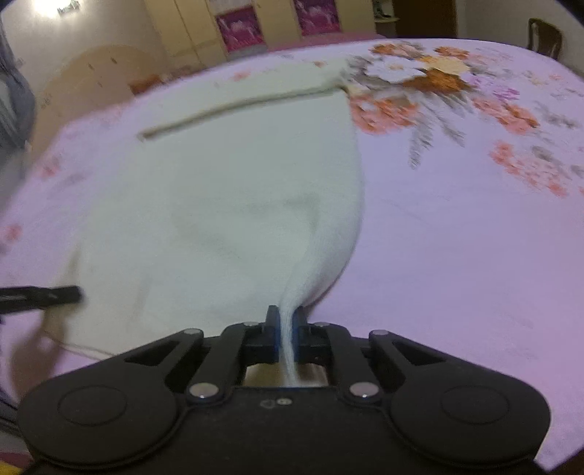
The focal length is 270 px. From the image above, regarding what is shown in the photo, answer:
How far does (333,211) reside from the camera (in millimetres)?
206

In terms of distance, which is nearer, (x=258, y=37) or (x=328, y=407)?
(x=328, y=407)

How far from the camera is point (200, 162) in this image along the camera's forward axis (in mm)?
309

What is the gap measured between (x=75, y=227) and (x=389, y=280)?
413 mm

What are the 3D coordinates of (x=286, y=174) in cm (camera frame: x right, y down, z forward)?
(0.0, -7.0, 25.0)

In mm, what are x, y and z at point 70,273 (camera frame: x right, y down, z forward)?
(-262, 30, 252)

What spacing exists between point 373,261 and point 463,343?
8.1 cm

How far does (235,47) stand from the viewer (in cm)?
210.4

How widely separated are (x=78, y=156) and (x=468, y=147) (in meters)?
0.807

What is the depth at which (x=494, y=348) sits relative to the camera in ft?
0.387

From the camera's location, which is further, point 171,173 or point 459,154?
point 171,173

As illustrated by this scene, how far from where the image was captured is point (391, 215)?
196 mm

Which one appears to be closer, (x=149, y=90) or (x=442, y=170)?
(x=442, y=170)

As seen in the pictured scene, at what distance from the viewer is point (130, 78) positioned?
1550 millimetres

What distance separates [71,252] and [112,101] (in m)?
1.792

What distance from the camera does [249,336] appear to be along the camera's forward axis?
97 millimetres

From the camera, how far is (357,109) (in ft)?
1.019

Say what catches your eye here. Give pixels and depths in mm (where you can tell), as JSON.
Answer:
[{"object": "bedsheet", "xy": [456, 255], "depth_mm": 161}, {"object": "dark chair", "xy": [544, 35]}]
